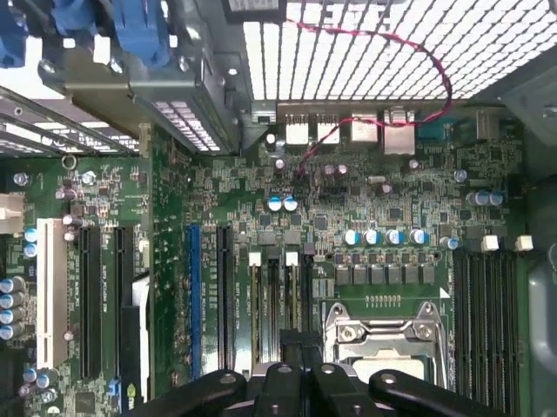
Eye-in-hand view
Camera-wise, the surface at (416,398) or the surface at (156,241), which is closer? surface at (416,398)
the surface at (77,340) further than 11 cm from cam
Write 1 for yes and 0 for no. 1
Between the surface at (318,281) and the surface at (330,64), what's closest to the camera? surface at (330,64)
The surface at (523,117) — depth? (Unit: cm) Roughly is fine. 16
Kindly provide the distance between the surface at (175,400) and the surface at (156,241). (Unit: cm) Roughly is fine. 7
